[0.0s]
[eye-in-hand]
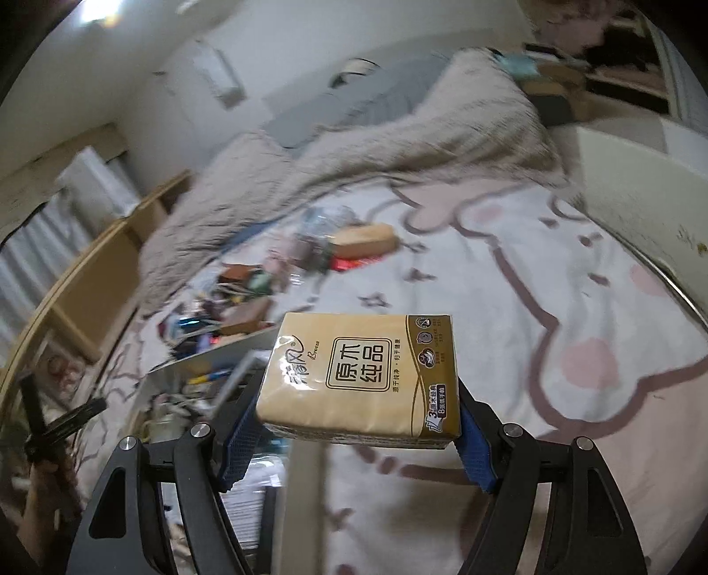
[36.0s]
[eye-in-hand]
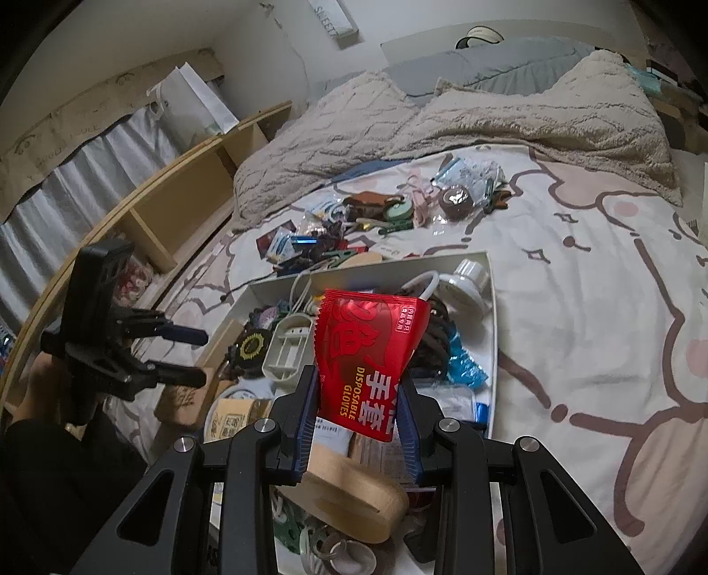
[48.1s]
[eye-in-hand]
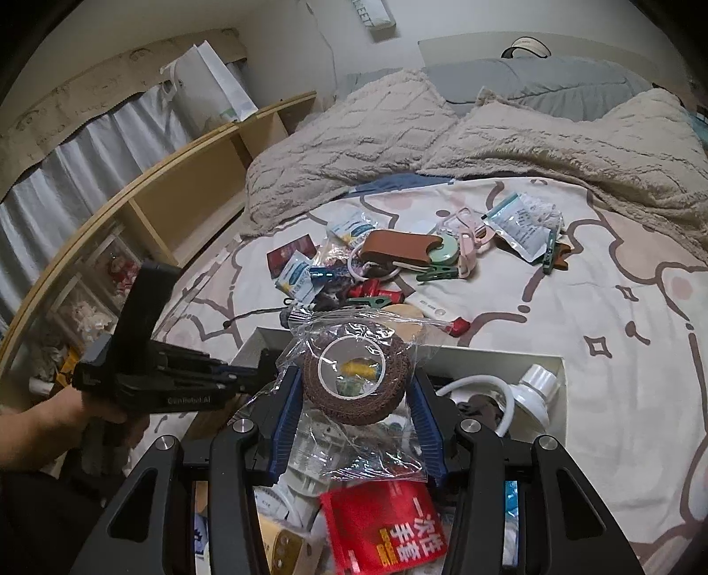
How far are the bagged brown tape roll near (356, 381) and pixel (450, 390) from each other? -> 118 mm.
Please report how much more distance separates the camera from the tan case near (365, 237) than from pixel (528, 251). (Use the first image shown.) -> 112 mm.
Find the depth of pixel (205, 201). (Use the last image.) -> 925 mm.
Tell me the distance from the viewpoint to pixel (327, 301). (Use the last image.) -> 346 mm.
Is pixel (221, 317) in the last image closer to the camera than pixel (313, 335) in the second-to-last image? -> Nope.
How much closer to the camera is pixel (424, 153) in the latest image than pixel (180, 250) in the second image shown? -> 296 mm.
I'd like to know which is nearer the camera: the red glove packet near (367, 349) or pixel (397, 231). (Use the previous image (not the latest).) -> The red glove packet near (367, 349).
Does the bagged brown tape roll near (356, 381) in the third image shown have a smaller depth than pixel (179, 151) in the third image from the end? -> Yep.
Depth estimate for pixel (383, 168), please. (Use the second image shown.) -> 580 mm.
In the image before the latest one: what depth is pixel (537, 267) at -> 232 mm.
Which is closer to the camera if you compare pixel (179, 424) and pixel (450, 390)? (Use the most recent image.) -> Pixel (450, 390).
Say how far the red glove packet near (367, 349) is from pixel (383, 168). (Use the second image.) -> 579 mm.
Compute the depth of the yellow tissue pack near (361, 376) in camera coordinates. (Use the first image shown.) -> 93 mm.
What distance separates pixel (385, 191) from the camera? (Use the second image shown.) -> 507 mm.
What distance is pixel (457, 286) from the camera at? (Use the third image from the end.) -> 250 mm.
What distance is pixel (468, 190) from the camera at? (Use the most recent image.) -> 413 mm.
